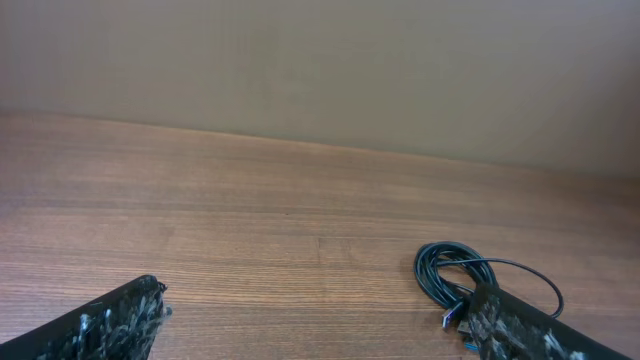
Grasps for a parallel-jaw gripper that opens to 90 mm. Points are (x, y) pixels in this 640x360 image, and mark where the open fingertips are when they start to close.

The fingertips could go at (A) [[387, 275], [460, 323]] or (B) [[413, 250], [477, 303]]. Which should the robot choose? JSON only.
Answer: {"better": "B", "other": "slips"}

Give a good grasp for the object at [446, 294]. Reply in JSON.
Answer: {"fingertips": [[409, 251], [481, 296]]}

